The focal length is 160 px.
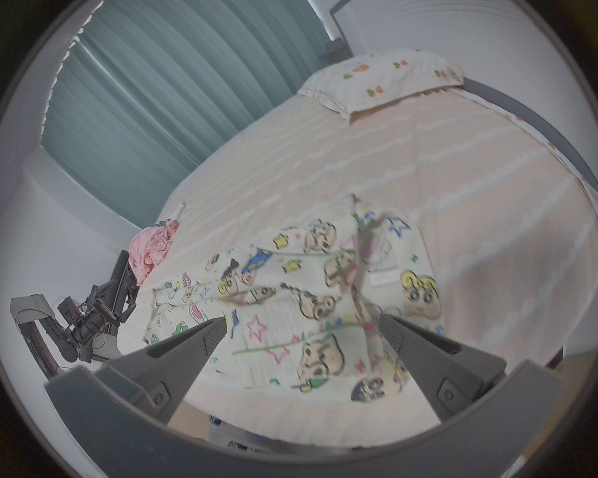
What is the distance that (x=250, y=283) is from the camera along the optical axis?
19.6 cm

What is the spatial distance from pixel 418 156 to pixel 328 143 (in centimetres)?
19.3

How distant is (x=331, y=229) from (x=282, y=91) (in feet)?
5.000

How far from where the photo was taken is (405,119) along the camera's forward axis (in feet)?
0.809

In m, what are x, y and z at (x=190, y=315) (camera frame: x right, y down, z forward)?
(-0.194, 0.137, 0.240)

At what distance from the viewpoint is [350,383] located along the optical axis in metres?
0.090

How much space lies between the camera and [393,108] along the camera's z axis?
0.931 feet

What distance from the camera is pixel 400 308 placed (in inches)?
5.02

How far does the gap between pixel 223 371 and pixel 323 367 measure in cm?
16.4

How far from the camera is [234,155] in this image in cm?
69.2

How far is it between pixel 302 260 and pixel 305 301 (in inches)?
1.93

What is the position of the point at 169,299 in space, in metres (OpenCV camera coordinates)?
(-0.298, 0.137, 0.297)

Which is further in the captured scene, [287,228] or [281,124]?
[281,124]

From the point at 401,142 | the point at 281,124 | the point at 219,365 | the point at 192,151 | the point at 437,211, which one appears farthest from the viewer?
the point at 192,151

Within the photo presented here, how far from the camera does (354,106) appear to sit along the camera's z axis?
29.6 centimetres

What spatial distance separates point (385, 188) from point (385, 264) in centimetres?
10.9

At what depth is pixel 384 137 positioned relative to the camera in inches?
9.82

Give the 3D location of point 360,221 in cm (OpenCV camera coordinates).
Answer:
(6.7, -2.0, 16.7)

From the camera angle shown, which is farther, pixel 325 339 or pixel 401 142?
pixel 401 142

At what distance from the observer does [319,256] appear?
0.558 ft

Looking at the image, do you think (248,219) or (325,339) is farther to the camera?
(248,219)

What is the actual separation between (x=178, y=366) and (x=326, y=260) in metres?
0.142

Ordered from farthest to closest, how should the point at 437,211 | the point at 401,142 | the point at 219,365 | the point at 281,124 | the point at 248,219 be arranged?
the point at 281,124, the point at 248,219, the point at 401,142, the point at 219,365, the point at 437,211
